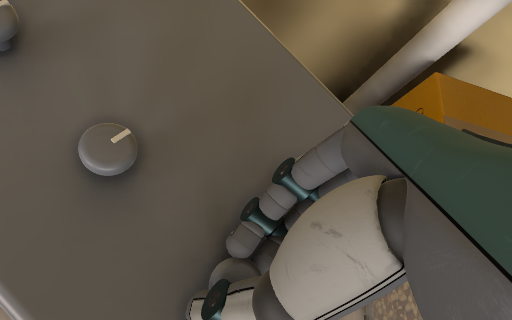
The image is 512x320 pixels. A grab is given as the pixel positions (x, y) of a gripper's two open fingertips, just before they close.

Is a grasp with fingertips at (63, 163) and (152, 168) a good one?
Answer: Yes

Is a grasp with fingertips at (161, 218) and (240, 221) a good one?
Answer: No

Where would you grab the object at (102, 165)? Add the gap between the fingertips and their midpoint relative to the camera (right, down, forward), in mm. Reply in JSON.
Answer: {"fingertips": [[57, 165], [158, 153]], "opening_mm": 48, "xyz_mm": [-75, 0, 172]}

